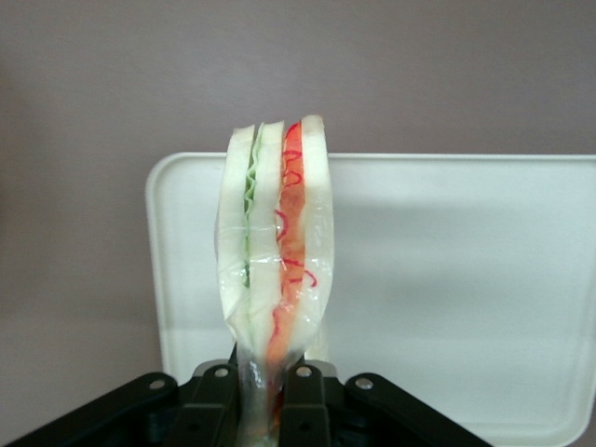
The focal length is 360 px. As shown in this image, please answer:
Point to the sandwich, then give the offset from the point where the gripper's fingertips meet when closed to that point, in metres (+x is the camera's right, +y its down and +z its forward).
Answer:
[275, 251], offset (0.002, -0.043, -0.021)

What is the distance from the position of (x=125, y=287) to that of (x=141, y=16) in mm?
216

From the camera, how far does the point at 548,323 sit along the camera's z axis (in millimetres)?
313

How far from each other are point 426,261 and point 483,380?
5.10 inches

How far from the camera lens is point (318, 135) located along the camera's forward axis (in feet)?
0.58

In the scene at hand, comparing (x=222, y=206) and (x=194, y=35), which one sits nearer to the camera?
(x=222, y=206)

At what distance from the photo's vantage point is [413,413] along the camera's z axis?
96 millimetres

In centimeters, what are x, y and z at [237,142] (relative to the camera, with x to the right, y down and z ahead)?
(-3.1, -4.3, 18.0)

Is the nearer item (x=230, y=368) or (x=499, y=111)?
(x=230, y=368)

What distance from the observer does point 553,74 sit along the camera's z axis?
0.27 meters

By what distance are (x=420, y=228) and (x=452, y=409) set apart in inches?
6.98

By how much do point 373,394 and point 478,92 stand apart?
0.833ft

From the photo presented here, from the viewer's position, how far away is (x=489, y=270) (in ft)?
0.99

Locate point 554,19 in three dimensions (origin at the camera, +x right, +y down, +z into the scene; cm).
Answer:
(18.4, -15.2, 26.1)

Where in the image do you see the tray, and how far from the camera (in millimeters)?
[447, 270], 303 millimeters

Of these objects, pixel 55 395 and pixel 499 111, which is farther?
pixel 55 395

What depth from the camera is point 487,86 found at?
27.2 cm

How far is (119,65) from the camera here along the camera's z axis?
0.27m

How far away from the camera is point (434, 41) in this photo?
10.45 inches
